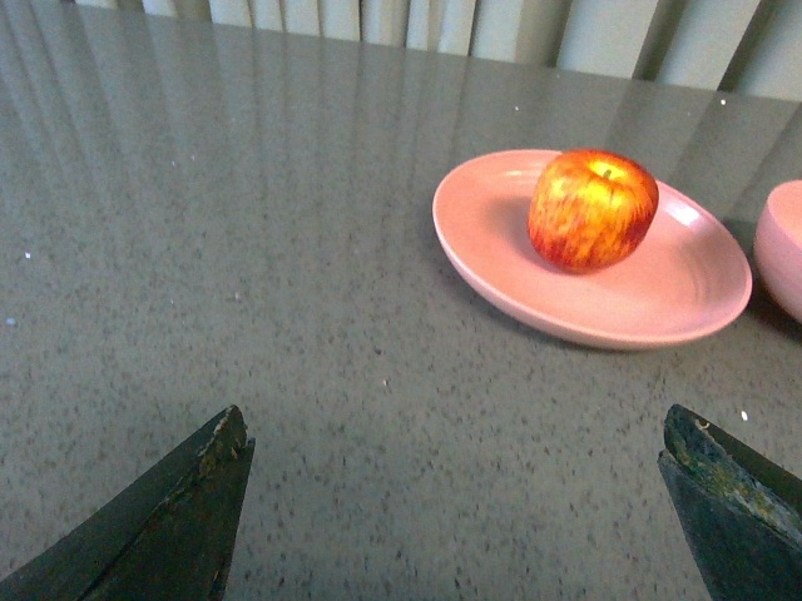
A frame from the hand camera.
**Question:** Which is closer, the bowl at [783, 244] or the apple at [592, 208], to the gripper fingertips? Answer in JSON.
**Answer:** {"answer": "apple"}

